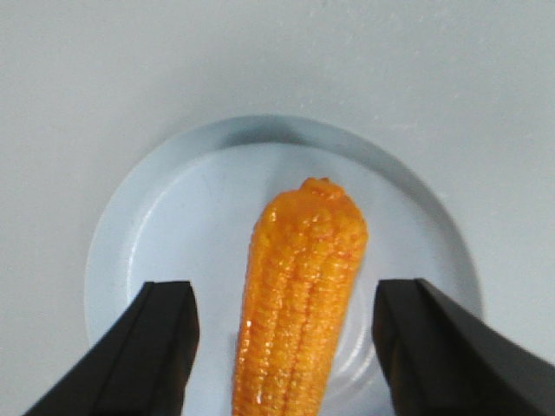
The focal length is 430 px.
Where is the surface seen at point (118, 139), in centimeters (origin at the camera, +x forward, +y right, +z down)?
(21.8, -7.9, -3.0)

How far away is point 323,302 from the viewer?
0.512ft

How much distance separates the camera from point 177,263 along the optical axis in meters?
0.22

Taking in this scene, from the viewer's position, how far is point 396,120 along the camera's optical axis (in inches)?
7.17

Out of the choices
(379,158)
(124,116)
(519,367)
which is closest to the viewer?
(519,367)

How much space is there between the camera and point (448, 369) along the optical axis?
0.271ft

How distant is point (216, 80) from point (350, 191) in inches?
3.19

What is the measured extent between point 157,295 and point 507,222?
5.72 inches

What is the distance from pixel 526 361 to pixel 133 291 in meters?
0.19

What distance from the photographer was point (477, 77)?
0.566ft

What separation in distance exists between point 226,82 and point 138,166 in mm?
62

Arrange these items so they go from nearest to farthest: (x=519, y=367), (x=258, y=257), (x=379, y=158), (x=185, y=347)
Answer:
(x=519, y=367)
(x=185, y=347)
(x=258, y=257)
(x=379, y=158)

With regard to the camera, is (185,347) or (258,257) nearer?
(185,347)

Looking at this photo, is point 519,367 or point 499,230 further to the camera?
point 499,230

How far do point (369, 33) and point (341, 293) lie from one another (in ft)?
0.35

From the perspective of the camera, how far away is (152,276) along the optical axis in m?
0.22

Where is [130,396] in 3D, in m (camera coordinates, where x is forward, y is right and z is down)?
(0.073, -0.025, 0.034)

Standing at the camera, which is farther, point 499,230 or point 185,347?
point 499,230

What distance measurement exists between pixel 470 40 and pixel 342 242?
9.7 centimetres

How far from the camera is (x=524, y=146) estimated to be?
17.2cm

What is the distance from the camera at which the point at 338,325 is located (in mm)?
164

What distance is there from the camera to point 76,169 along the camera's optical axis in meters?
0.23

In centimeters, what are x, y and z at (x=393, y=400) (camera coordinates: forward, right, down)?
(9.7, 2.7, 4.6)
